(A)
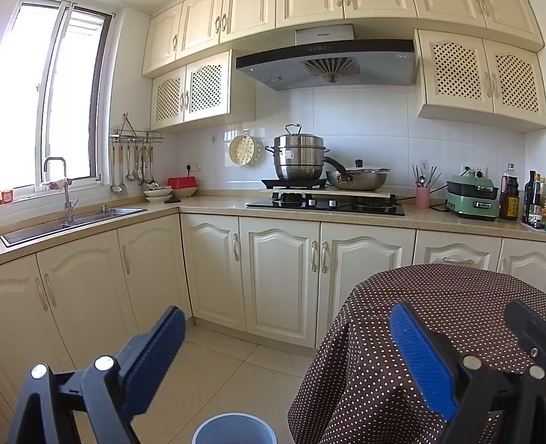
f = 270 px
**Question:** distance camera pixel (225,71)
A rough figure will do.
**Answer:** About 148 cm.

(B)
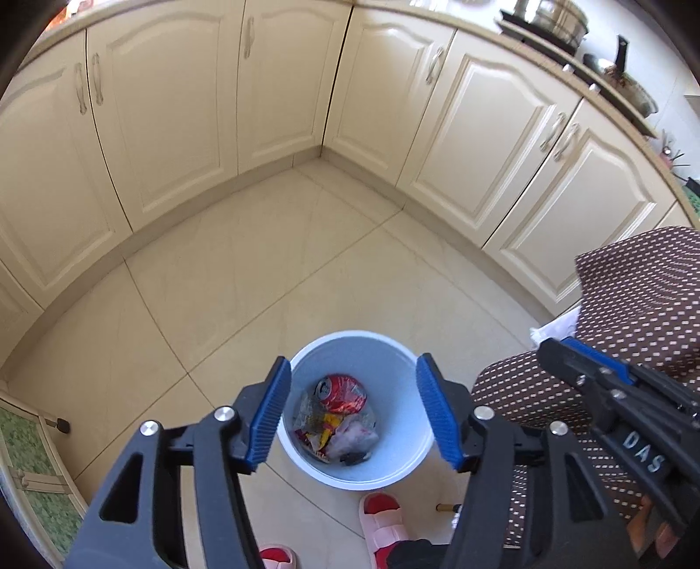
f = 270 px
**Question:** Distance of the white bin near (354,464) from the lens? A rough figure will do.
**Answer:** Around 48 cm.

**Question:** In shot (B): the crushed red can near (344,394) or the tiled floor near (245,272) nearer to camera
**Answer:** The crushed red can is the nearer one.

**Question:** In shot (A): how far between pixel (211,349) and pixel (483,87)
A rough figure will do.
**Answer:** Estimated: 207 cm.

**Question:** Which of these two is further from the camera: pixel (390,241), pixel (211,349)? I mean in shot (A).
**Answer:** I'd go with pixel (211,349).

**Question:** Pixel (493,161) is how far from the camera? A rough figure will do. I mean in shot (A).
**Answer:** That's 116 cm.

